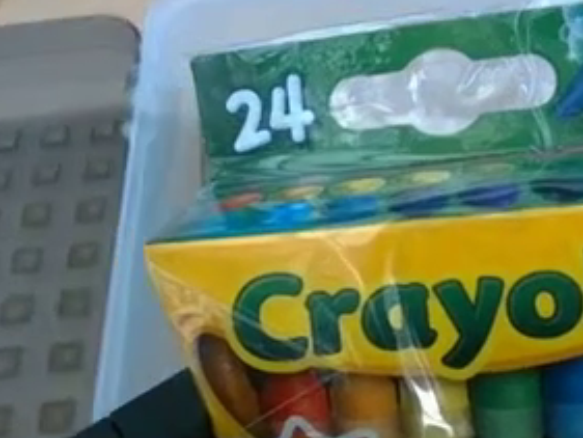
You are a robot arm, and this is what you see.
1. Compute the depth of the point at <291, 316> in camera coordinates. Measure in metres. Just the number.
0.072
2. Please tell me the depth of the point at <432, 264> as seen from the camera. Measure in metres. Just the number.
0.067
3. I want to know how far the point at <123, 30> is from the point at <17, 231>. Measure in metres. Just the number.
0.095
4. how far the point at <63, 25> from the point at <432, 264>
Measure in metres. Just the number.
0.249
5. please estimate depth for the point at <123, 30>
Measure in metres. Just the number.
0.272
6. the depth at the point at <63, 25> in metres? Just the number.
0.281
